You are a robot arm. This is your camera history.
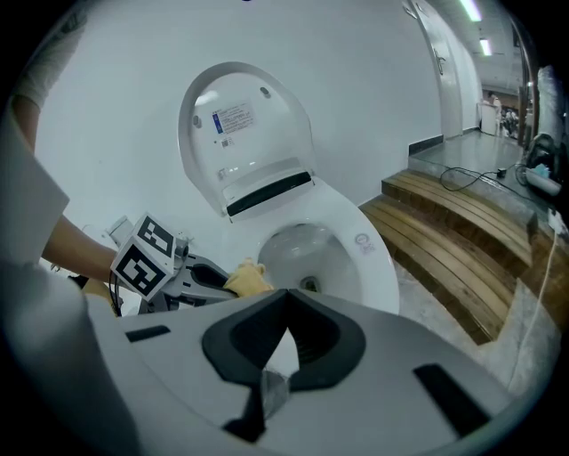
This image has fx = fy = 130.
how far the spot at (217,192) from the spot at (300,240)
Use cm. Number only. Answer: 34.8
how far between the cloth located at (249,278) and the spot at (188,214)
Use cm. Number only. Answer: 54.9
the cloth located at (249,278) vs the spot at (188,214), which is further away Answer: spot at (188,214)
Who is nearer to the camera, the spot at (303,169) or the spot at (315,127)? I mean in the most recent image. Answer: spot at (303,169)
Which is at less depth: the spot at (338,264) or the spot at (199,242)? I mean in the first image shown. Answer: spot at (338,264)
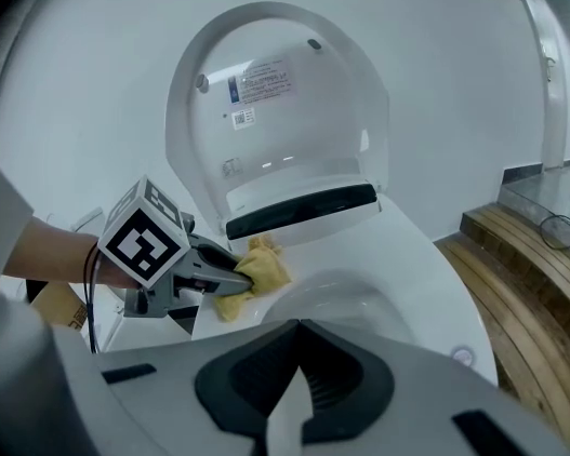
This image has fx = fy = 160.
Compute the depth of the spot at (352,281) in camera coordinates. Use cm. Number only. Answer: 23.5
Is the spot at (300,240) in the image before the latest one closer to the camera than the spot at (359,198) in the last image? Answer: Nope.
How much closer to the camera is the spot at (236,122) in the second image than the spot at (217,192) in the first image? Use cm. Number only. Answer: 12.3
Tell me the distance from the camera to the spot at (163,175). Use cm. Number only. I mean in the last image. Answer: 44.6
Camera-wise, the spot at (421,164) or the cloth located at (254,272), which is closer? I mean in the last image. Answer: cloth located at (254,272)
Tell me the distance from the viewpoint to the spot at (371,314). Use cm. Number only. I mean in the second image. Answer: 28.2
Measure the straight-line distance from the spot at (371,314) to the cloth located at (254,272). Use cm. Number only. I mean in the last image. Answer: 25.7
